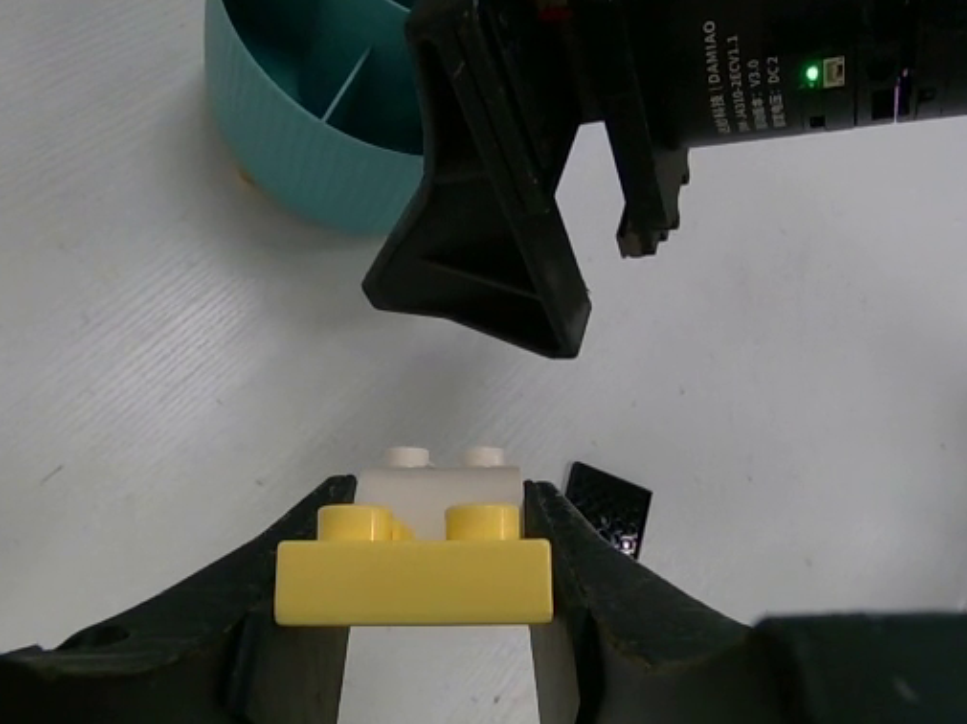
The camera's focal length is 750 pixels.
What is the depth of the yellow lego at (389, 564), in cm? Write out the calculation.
Physical span ≈ 3.2 cm
Endpoints: (278, 566), (549, 563)
Apparent span = √((549 − 278)² + (566 − 563)²) = 271 px
Depth = focal length × physical span ÷ apparent span = 750 × 3.2 ÷ 271 = 8.9 cm
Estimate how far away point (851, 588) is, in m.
0.440
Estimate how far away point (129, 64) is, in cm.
34.8
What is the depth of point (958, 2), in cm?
14.9
